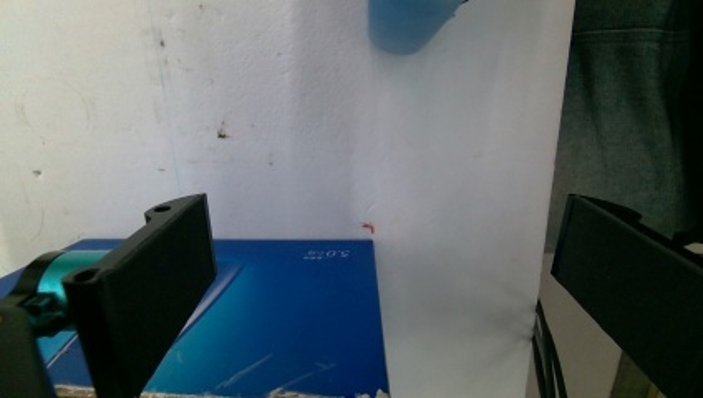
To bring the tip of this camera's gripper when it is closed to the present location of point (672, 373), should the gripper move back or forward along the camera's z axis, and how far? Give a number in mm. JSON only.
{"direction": "back", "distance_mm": 47}

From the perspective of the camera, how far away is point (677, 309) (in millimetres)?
65

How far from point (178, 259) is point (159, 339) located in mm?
17

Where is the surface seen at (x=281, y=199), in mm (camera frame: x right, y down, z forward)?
(-56, 1, 287)

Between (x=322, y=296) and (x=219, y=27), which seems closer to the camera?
(x=322, y=296)

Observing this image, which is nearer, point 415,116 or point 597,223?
point 597,223

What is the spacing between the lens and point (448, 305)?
309 millimetres

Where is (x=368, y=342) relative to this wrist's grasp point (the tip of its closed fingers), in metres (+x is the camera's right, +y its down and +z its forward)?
(-0.001, 0.061, 0.058)

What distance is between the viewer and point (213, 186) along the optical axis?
28.5cm

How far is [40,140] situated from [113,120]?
6.2cm

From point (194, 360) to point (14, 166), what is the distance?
252 millimetres

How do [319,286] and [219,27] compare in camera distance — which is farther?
[219,27]

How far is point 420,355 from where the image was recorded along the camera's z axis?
12.69 inches

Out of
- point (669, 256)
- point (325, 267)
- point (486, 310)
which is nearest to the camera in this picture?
point (669, 256)

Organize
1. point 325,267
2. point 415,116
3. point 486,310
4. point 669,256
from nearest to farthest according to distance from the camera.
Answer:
point 669,256, point 325,267, point 415,116, point 486,310

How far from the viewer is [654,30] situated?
301mm

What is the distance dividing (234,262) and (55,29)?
0.694 ft

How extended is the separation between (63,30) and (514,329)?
426mm

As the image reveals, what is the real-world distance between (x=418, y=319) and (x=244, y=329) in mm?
177

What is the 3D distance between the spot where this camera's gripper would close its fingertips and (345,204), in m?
0.174

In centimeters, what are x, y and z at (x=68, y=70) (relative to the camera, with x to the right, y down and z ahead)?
(-20.9, -9.5, 26.4)

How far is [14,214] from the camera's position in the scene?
293 millimetres

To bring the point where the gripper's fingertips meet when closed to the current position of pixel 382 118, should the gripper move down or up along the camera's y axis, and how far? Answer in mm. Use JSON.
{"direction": "up", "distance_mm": 68}

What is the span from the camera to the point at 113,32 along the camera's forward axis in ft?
0.841

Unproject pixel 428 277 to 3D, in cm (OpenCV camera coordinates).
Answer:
(6.4, 6.6, 30.2)

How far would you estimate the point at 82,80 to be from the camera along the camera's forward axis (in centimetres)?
26.5

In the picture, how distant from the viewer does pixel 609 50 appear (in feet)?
1.057
